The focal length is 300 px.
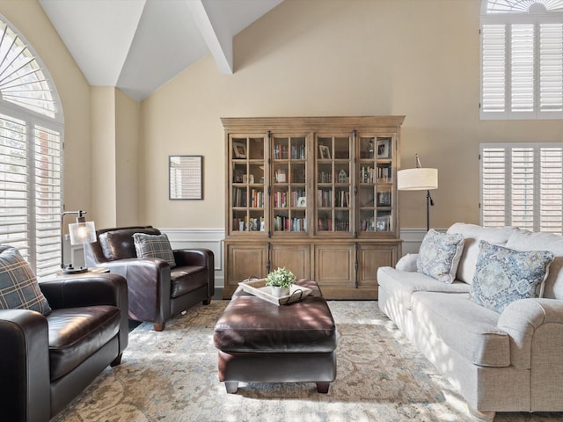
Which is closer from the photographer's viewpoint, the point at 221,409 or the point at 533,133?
the point at 221,409

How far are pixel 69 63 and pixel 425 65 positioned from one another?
413 centimetres

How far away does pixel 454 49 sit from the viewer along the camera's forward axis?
3.89 metres

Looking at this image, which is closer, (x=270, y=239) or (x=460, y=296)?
(x=460, y=296)

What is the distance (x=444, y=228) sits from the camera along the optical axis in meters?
3.94

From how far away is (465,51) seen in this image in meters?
3.89

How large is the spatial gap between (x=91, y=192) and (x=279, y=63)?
9.17ft

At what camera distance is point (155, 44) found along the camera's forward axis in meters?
3.38

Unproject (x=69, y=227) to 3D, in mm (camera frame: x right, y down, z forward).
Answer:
(-1587, 122, 2283)

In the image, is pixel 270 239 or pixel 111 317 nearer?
pixel 111 317

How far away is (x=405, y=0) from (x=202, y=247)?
13.6 ft

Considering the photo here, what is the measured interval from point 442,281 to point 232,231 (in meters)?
2.22

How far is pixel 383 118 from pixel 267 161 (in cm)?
142

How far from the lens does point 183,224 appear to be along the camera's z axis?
4.07 m

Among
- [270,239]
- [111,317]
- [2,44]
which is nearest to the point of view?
[111,317]

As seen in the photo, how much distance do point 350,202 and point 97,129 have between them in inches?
121

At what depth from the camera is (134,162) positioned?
3.96 meters

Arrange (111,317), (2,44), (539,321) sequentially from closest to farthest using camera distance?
1. (539,321)
2. (111,317)
3. (2,44)

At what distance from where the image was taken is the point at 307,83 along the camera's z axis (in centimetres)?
396

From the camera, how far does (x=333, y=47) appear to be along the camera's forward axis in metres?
3.94

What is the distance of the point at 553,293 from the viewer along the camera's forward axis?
1.73 m

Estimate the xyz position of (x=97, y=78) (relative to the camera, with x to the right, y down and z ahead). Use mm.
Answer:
(-2084, -1497, 3441)

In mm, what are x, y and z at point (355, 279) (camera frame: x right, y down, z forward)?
(857, 786, 3508)
